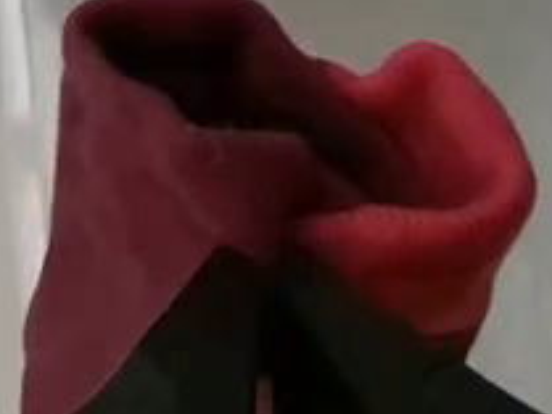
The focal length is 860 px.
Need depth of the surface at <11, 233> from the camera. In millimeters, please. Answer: 377 millimeters
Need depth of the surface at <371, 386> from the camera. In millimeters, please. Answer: 70 millimeters
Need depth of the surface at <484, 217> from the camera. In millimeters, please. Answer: 112 millimeters
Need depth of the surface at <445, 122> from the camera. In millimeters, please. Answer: 122 millimeters
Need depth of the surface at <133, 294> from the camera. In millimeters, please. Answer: 123 millimeters
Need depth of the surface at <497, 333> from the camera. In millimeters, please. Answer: 325 millimeters
